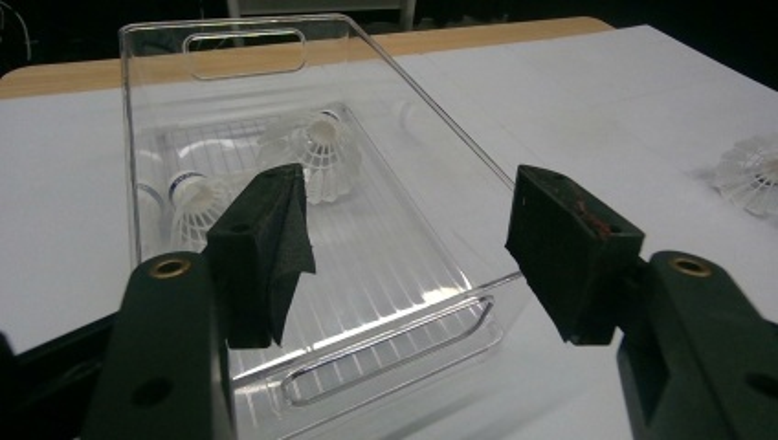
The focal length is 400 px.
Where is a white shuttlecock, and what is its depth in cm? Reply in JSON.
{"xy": [747, 169], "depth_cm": 34.0}
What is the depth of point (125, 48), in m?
0.237
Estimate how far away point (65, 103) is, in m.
0.314
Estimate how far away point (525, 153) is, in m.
0.342
